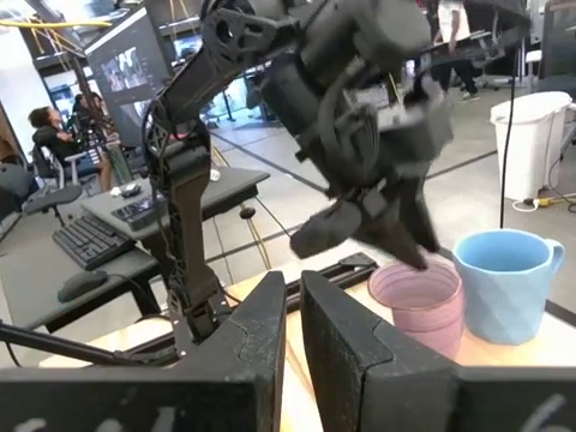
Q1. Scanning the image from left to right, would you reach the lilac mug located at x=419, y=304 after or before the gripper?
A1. after

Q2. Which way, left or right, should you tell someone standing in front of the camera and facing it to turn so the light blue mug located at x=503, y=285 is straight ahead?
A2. left

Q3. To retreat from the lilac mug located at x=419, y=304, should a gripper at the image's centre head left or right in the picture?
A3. left

